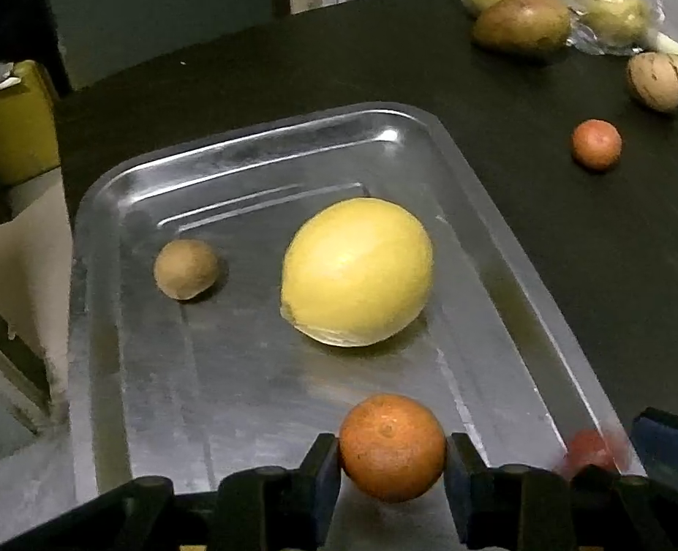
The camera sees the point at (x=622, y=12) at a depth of 0.358m.
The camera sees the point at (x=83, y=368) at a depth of 0.215m.
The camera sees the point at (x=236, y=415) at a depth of 0.213m.
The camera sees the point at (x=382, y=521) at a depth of 0.183m.
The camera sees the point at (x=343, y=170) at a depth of 0.298m.
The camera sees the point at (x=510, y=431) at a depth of 0.201m.
